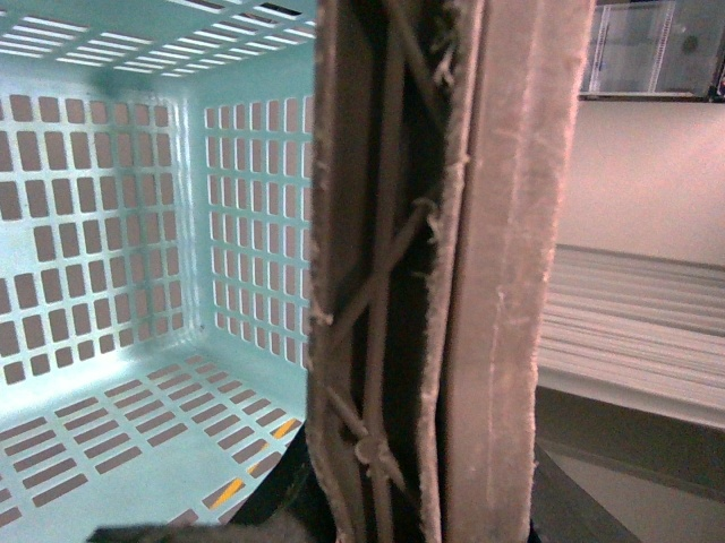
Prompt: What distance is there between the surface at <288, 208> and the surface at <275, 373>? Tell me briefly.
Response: From the surface at <288, 208> to the surface at <275, 373> it is 4.9 inches.

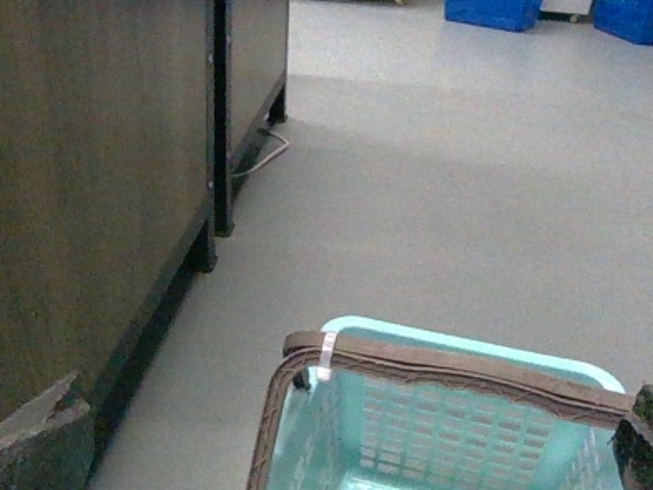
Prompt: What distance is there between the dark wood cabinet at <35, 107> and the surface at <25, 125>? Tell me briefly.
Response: From the dark wood cabinet at <35, 107> to the surface at <25, 125> it is 0.8 inches.

